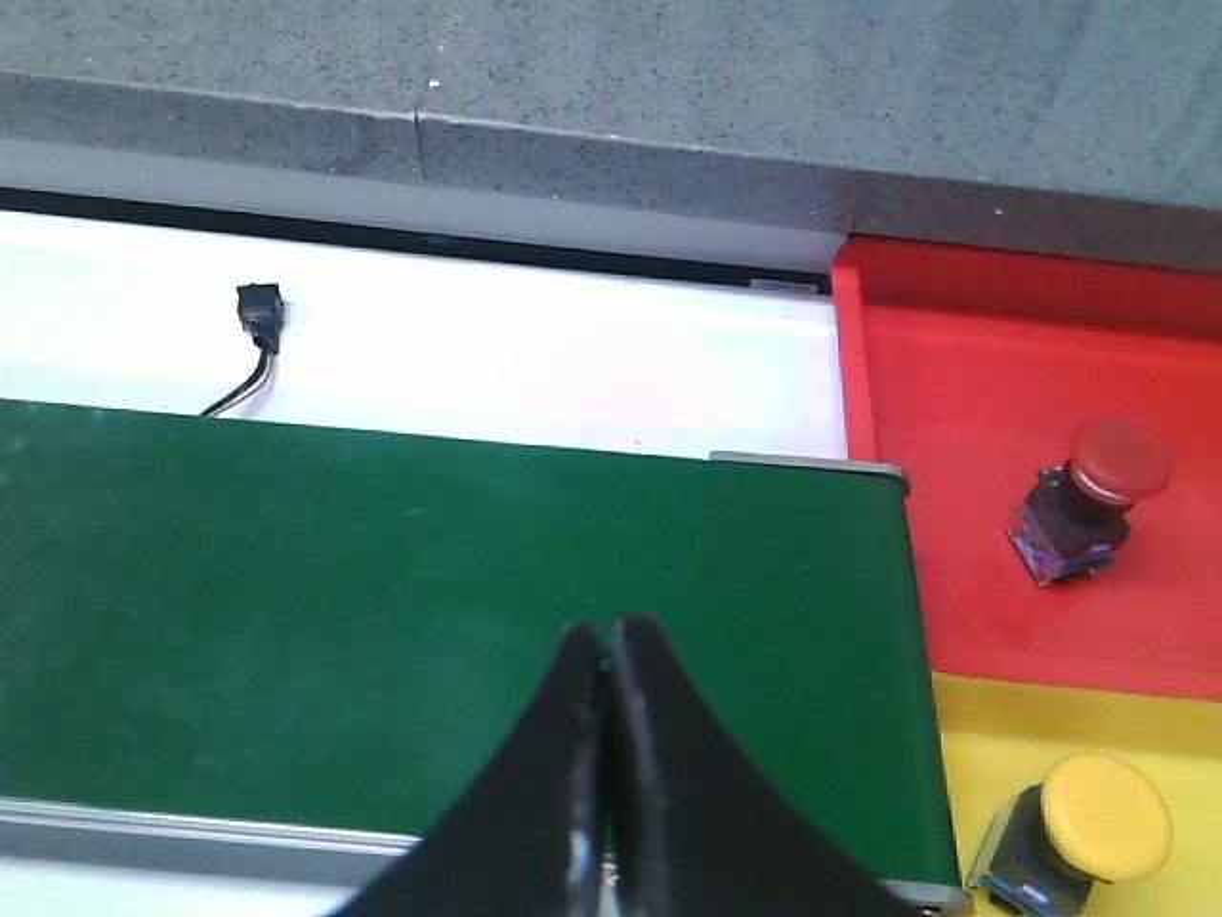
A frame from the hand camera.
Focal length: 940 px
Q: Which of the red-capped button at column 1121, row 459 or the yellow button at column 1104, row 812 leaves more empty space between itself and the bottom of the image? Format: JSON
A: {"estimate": "the red-capped button"}
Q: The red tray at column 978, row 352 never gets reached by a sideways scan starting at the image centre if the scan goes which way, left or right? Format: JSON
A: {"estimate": "left"}
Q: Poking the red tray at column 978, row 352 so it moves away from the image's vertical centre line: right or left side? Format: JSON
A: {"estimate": "left"}
